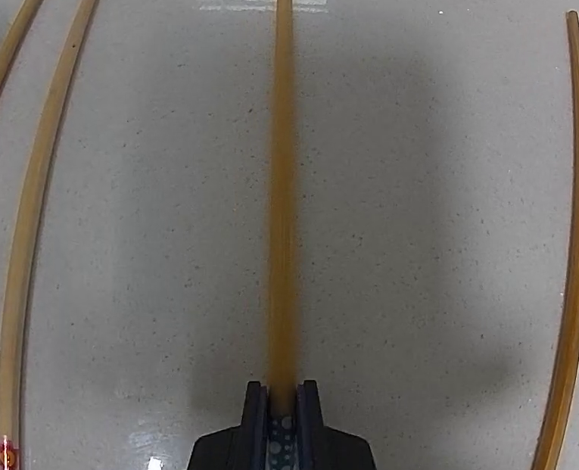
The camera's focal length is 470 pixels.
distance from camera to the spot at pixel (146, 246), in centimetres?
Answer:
13.3 centimetres.
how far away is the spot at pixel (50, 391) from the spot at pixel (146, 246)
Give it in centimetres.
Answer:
5.5 centimetres.
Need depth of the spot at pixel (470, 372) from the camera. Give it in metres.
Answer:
0.127 metres.
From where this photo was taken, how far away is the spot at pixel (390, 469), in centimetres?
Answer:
12.2 centimetres.
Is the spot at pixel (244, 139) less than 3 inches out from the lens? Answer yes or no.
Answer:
No.
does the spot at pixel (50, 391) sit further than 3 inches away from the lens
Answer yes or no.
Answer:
Yes.
